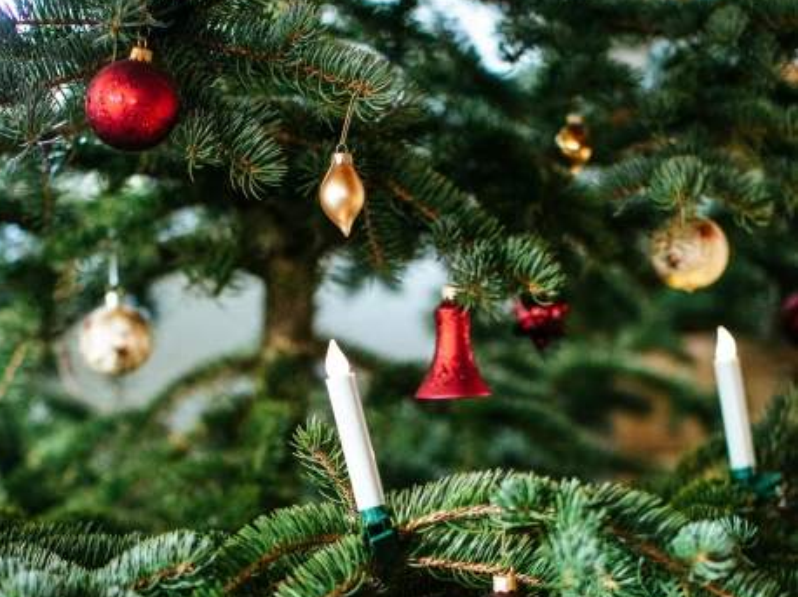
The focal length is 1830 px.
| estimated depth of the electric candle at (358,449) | 110cm |
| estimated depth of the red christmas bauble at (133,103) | 109cm |
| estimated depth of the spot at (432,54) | 155cm |
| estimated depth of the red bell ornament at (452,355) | 126cm |
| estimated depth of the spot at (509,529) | 114cm |
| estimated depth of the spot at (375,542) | 110cm |
